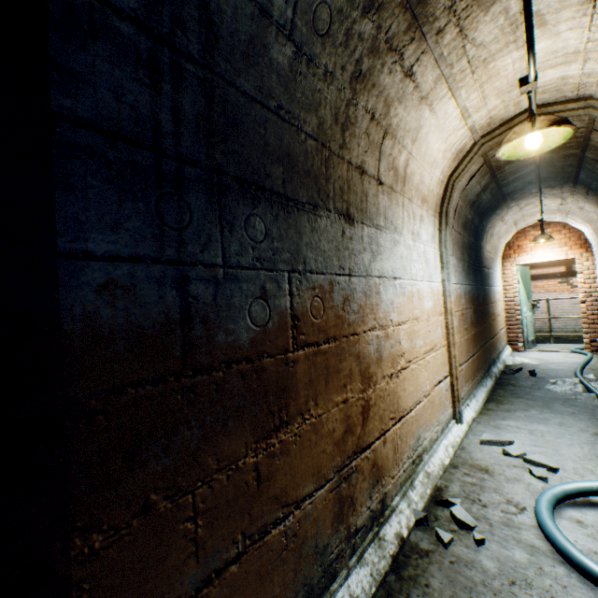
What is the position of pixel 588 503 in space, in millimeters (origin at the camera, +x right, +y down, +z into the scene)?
(1936, 1367, 2002)

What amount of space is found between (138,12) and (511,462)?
11.8ft

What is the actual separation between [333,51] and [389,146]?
0.80 m

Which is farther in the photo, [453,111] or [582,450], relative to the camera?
[582,450]

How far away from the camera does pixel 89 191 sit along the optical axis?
735 mm

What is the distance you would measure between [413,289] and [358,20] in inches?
69.5

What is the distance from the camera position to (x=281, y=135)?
1300mm

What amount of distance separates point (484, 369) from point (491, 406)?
1.07m

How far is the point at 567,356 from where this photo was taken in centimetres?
643

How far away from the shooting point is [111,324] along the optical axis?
75 cm

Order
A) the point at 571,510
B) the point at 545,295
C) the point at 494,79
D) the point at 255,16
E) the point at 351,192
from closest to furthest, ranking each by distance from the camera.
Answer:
the point at 255,16
the point at 351,192
the point at 571,510
the point at 494,79
the point at 545,295

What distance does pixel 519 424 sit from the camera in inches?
129

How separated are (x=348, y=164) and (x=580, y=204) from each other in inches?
218

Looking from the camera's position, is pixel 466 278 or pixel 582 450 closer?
pixel 582 450

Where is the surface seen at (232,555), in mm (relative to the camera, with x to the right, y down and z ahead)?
(-217, 833, 971)

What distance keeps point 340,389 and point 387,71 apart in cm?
183

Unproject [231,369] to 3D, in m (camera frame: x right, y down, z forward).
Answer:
(-0.23, 0.24, 1.02)

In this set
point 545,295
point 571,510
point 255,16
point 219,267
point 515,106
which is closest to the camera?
point 219,267

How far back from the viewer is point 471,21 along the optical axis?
176cm

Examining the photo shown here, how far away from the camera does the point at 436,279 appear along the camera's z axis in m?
3.04

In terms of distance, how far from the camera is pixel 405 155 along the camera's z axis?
231 cm

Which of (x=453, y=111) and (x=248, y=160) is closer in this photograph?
(x=248, y=160)

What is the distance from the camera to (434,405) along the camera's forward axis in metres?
2.67
